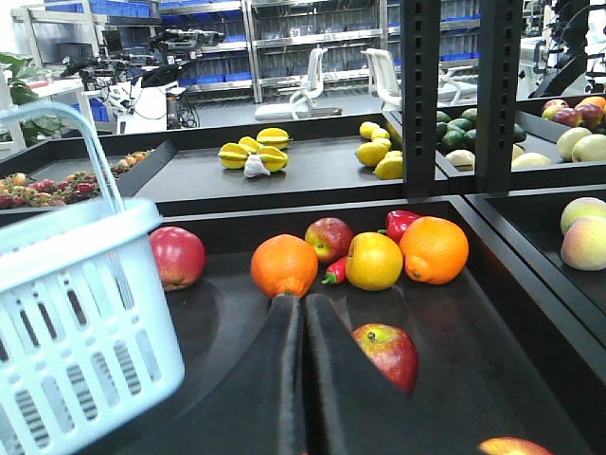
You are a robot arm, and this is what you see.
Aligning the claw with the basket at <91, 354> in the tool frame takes 14.9 cm left and 14.4 cm down.
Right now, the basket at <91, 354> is 27.4 cm from the gripper tips.
